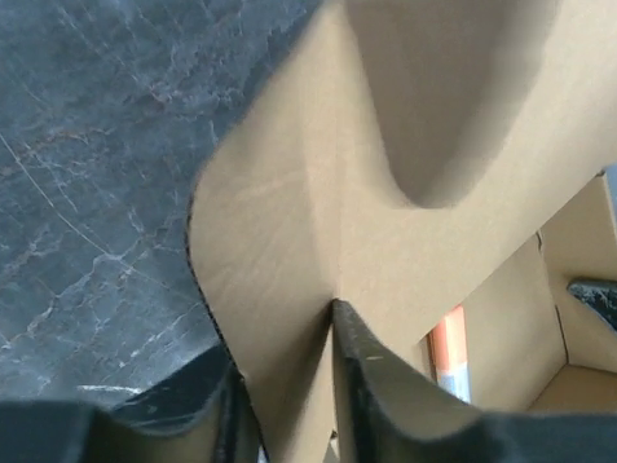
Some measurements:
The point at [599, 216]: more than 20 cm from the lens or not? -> yes
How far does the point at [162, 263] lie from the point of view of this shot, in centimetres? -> approx. 23.2 cm
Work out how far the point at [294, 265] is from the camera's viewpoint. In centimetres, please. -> approx. 12.3 cm
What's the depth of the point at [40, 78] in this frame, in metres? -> approx. 0.198 m
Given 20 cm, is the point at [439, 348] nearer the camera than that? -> no
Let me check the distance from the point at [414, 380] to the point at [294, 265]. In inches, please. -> approx. 1.8 in
